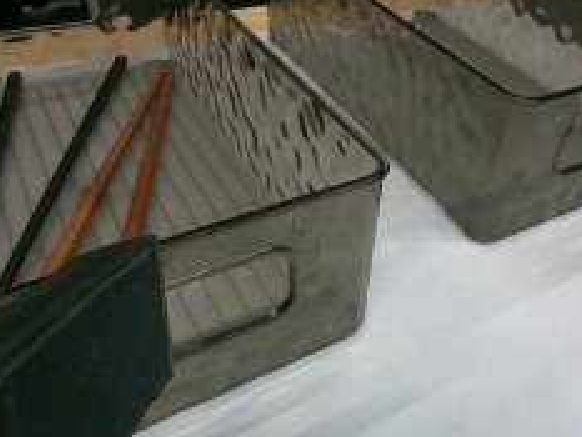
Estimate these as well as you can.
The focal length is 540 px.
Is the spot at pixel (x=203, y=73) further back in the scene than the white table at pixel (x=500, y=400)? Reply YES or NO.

YES

